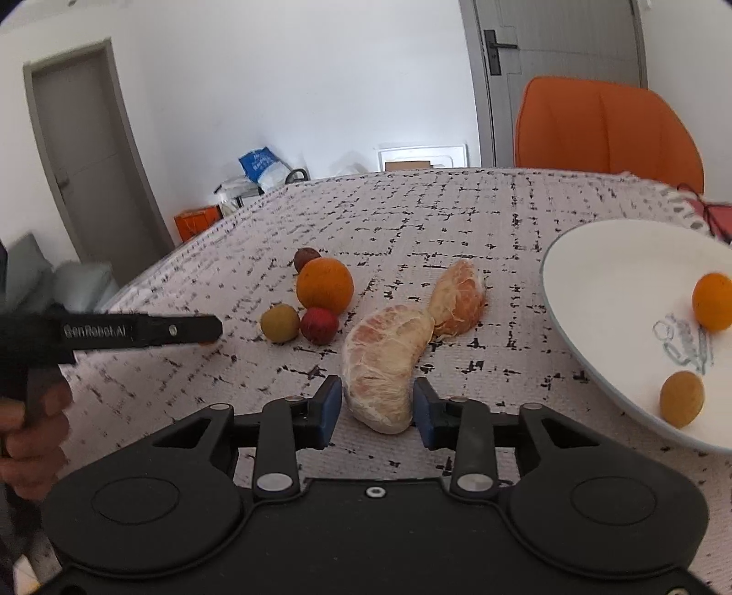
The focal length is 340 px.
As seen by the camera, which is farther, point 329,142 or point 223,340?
point 329,142

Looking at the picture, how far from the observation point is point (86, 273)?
3.900 ft

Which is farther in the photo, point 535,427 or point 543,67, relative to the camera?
point 543,67

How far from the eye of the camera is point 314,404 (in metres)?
0.100

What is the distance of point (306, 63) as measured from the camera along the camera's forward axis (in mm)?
1497

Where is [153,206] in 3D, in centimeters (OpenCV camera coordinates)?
(-177.9, -76.7, 224.3)

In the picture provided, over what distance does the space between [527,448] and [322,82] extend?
1939mm

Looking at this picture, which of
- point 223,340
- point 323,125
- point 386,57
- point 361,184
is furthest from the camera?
point 323,125

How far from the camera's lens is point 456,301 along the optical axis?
201 millimetres

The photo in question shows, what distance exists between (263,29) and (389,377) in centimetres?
212.7

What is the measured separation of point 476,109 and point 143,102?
242.4 centimetres

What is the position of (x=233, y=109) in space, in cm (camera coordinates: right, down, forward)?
(-90.3, -122.1, 177.5)

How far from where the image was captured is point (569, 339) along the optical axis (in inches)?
5.10

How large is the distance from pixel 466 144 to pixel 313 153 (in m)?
0.869

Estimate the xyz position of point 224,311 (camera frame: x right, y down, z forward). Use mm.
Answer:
(-131, 8, 275)

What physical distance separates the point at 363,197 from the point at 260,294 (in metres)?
0.215

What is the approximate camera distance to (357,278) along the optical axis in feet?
0.905

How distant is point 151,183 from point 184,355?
2759 mm

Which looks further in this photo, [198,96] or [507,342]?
[198,96]

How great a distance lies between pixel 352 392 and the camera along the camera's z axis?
13.5 cm

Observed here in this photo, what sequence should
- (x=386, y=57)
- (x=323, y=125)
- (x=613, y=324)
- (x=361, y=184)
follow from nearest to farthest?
(x=613, y=324) < (x=361, y=184) < (x=386, y=57) < (x=323, y=125)

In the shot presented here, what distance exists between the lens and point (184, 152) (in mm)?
2067

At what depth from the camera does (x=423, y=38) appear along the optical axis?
1258 mm
